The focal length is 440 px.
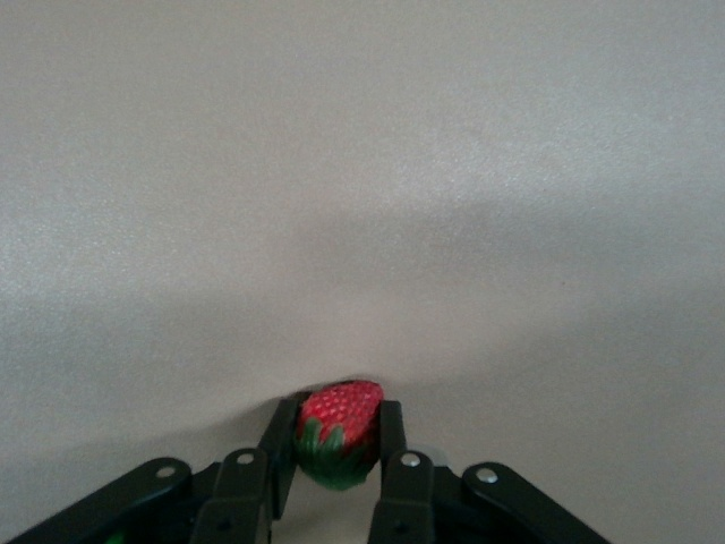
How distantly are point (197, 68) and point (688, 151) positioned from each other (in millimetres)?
191

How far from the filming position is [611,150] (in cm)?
17.1

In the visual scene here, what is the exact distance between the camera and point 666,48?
0.565ft

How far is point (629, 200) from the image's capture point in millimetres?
173

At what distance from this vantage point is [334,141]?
156 mm

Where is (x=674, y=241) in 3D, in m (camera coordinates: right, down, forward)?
(0.126, -0.014, 0.177)

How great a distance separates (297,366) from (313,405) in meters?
0.017

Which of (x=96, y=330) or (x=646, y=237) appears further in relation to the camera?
(x=646, y=237)

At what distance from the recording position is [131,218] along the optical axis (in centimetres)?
14.8

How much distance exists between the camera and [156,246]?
0.491 ft

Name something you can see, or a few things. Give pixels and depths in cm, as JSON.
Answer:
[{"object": "berry", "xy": [337, 431], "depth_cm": 14.0}]

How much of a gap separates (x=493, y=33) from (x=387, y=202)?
0.075m

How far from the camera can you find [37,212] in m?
0.144

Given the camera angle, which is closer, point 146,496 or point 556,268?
point 146,496

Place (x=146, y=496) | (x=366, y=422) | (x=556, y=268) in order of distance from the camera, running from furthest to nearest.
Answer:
1. (x=556, y=268)
2. (x=366, y=422)
3. (x=146, y=496)

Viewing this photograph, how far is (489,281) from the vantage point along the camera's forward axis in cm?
16.7

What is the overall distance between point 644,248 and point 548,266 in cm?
4.2

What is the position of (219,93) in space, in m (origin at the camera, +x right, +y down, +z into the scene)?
(-0.050, -0.063, 0.150)
